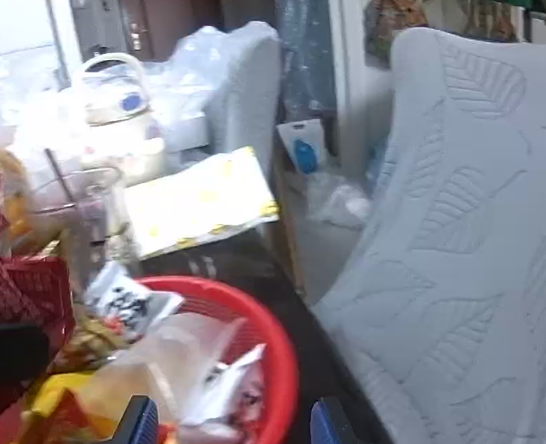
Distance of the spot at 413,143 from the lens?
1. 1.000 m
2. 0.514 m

2

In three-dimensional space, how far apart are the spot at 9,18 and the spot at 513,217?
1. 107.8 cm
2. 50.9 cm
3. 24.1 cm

1

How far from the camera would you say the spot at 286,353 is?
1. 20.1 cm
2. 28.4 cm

1

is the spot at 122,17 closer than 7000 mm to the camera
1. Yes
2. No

1

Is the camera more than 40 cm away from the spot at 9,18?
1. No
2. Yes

2

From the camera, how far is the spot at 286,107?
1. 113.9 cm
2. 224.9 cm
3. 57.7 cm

2

